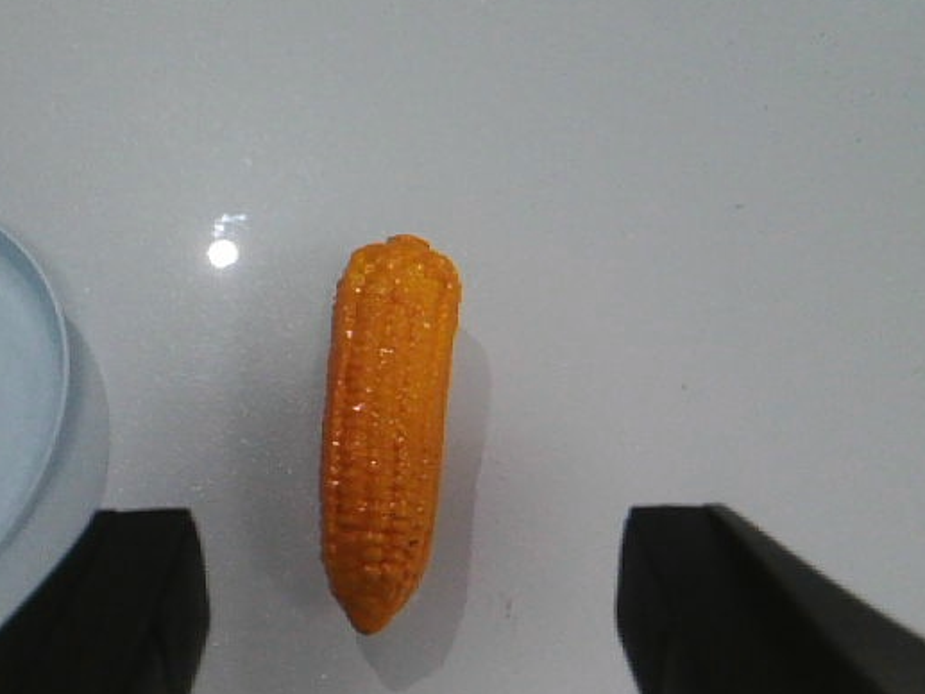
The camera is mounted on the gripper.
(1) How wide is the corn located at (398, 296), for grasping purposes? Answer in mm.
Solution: My estimate is 39 mm.
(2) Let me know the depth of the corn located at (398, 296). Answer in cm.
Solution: The corn located at (398, 296) sits about 30.4 cm away.
